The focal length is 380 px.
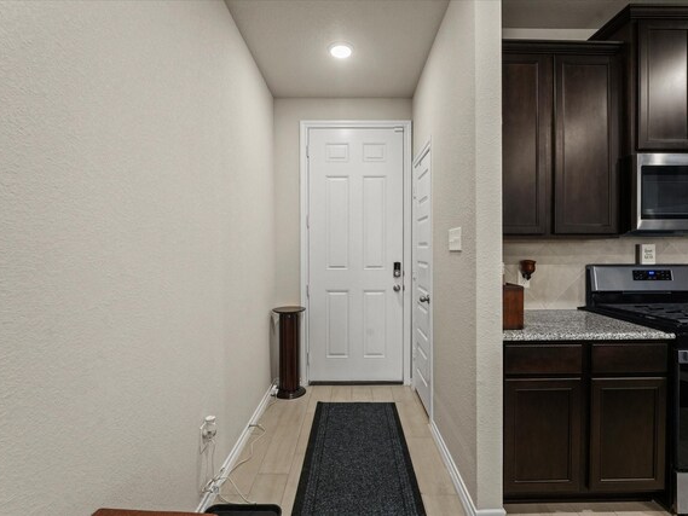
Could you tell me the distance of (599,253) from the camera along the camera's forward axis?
2459 millimetres

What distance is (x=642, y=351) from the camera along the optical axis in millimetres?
1769

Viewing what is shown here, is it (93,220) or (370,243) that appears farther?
(370,243)

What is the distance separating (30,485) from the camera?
2.82 ft

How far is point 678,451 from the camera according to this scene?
68.9 inches

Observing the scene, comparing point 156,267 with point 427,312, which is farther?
point 427,312

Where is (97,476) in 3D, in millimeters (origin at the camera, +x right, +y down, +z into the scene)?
(-684, 608, 1073)

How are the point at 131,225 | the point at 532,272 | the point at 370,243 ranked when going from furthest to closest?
the point at 370,243 > the point at 532,272 > the point at 131,225

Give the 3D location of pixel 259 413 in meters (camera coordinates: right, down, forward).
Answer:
(-0.65, 1.20, 2.93)

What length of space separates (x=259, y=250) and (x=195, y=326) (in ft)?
4.22

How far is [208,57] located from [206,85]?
16 cm

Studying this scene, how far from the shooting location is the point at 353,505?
75.9 inches

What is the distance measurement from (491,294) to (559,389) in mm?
591

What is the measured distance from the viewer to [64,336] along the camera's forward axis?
97 cm

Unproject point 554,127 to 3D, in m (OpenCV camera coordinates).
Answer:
(1.21, -0.75, 2.14)

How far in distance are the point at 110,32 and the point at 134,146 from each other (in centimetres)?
34

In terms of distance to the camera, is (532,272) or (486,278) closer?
(486,278)

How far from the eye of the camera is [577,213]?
2.17 meters

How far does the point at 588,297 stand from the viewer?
243 centimetres

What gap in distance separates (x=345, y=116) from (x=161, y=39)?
226 centimetres

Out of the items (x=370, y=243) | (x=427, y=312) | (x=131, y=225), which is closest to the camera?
(x=131, y=225)

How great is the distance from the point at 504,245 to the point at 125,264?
7.08 feet

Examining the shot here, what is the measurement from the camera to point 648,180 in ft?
6.84
